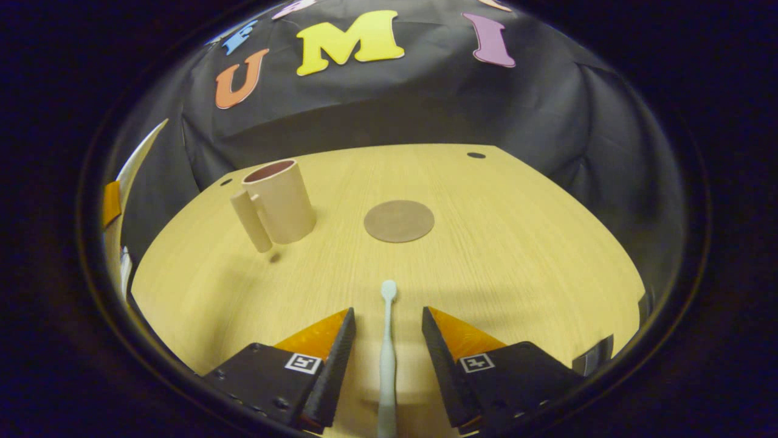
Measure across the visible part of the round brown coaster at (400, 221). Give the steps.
Actual size: about 9.6 cm
Edges: (363, 221), (434, 221)
Size in the image = 434 - 363 = 71 px
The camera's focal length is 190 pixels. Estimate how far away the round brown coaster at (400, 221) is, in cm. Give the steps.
Distance = focal length * actual size / size in the image = 190 * 9.6 / 71 = 25.7 cm
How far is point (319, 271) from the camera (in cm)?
19.4
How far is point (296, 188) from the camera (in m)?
0.210
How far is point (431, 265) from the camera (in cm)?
19.5
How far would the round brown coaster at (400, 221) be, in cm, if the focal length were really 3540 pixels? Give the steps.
Distance = focal length * actual size / size in the image = 3540 * 9.6 / 71 = 478.6 cm
